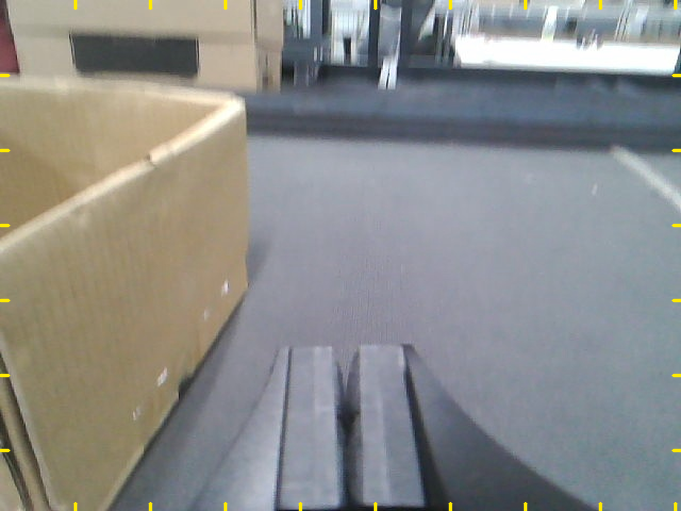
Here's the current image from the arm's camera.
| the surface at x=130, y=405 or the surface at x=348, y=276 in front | the surface at x=130, y=405 |
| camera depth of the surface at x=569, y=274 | 58.2 cm |
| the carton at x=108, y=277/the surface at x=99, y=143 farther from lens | the surface at x=99, y=143 |
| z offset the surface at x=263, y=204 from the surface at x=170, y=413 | 33.0 cm |
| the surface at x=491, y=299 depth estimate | 53.5 cm |
